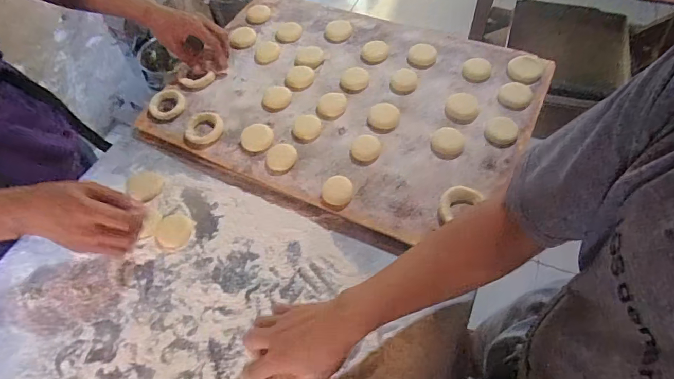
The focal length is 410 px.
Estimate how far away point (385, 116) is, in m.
0.673
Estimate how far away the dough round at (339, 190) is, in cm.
60.5
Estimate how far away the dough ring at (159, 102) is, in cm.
71.8
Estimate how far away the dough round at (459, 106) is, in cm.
67.9
